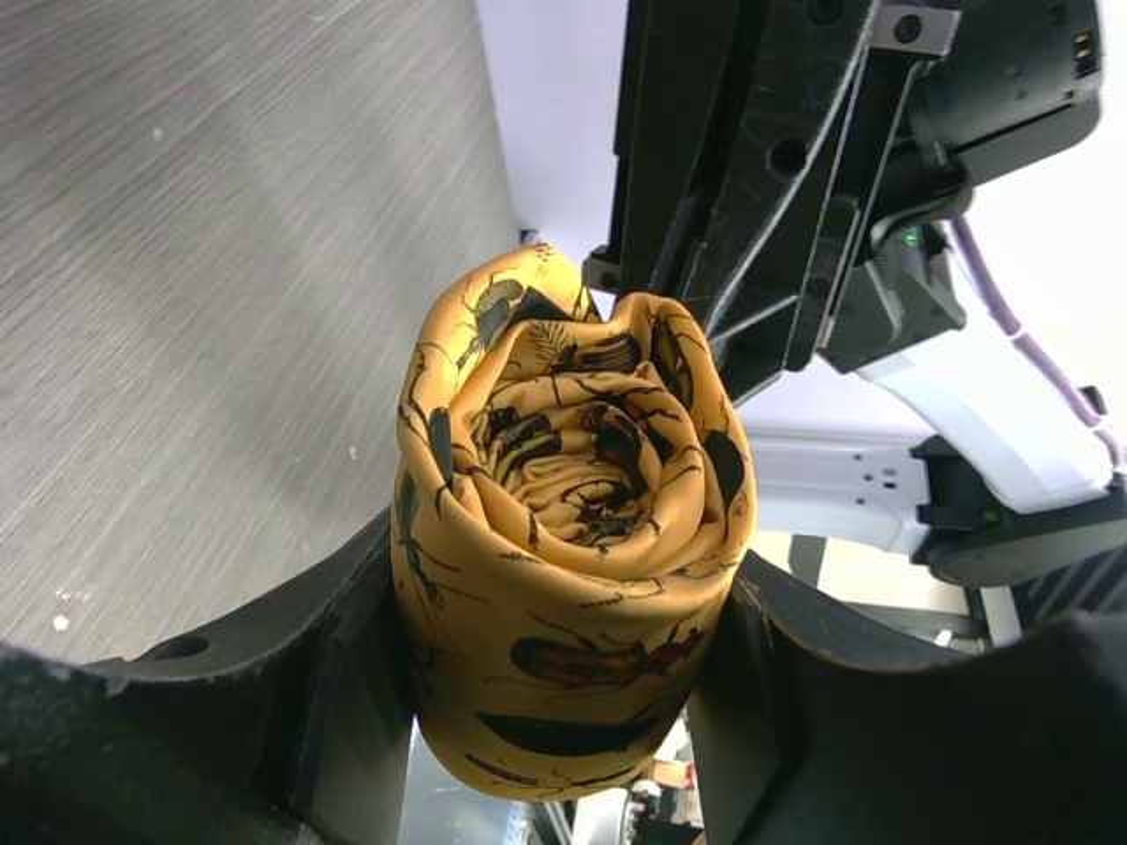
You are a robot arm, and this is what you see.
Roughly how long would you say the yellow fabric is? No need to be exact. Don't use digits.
Nine centimetres
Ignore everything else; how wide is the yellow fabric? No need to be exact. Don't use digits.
Five centimetres
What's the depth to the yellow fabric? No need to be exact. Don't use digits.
Eleven centimetres
